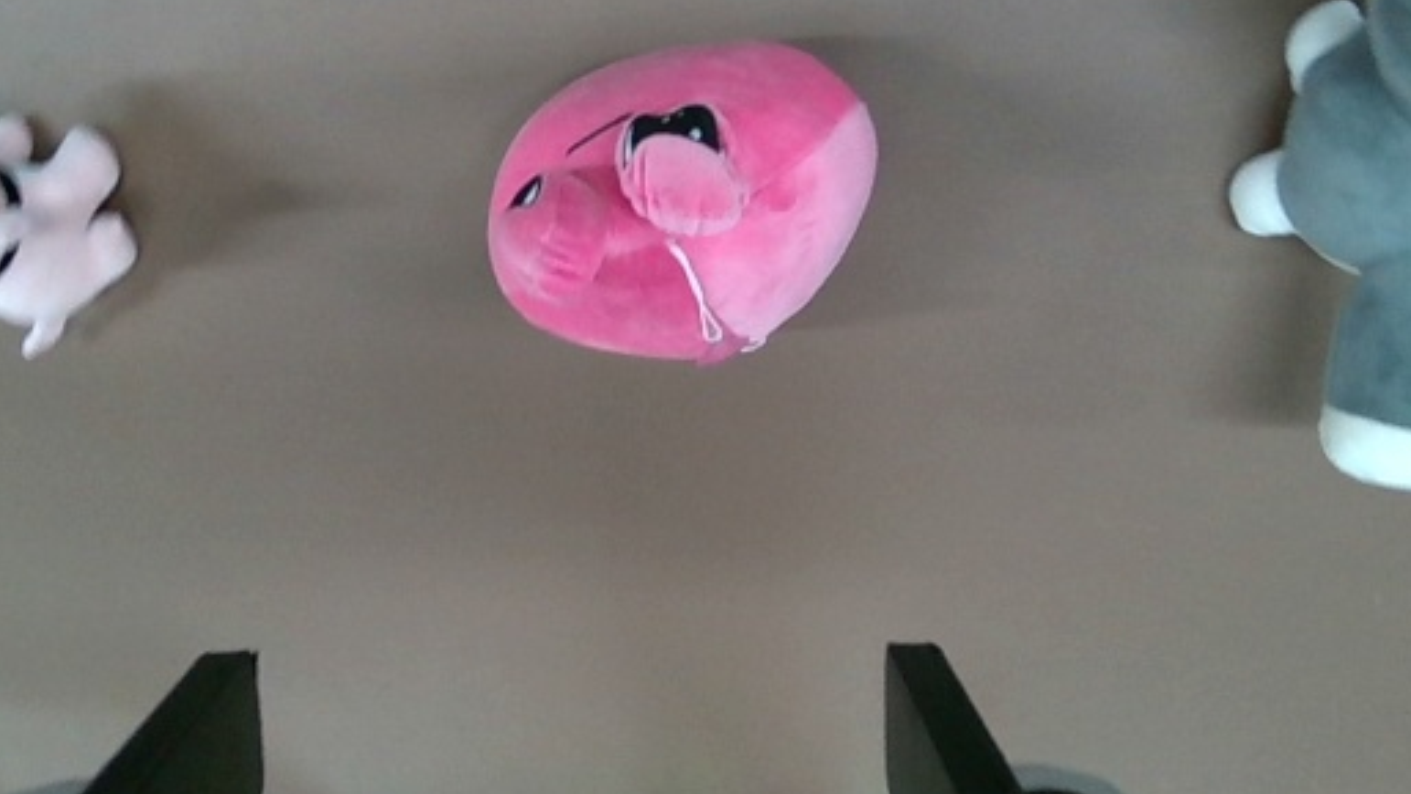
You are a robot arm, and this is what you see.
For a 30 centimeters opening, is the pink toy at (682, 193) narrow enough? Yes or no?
yes
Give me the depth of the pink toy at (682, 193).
approx. 38.4 centimeters
